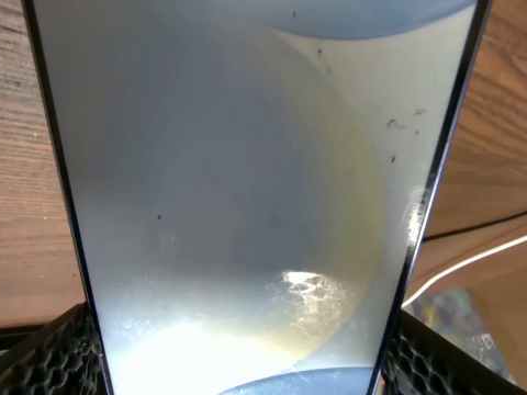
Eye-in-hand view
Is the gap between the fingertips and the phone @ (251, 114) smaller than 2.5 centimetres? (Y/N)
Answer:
N
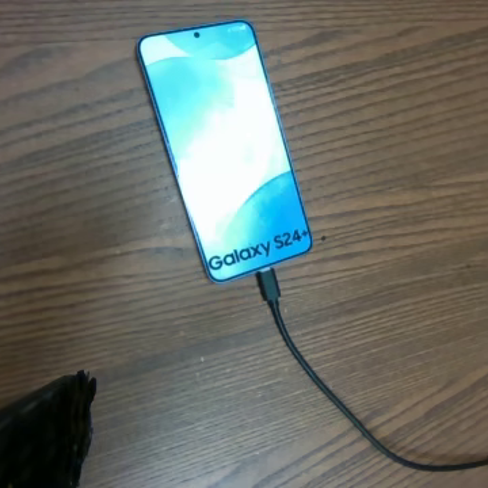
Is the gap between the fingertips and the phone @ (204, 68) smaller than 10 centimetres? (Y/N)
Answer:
N
